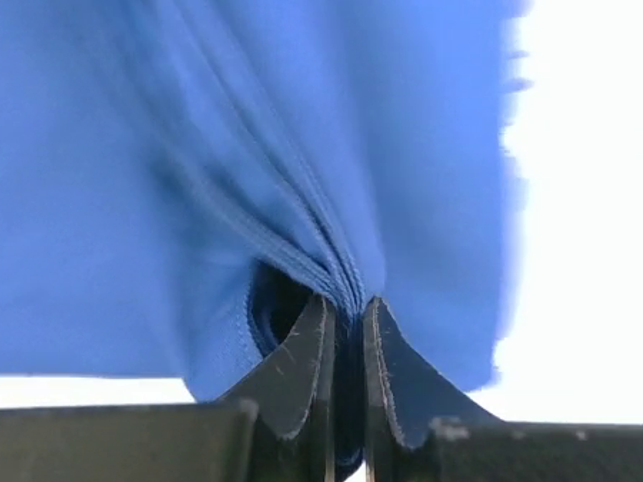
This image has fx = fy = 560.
Please find the distance between the cloth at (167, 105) and the gripper's fingertips.
The fingertips are 11.3 centimeters from the cloth.
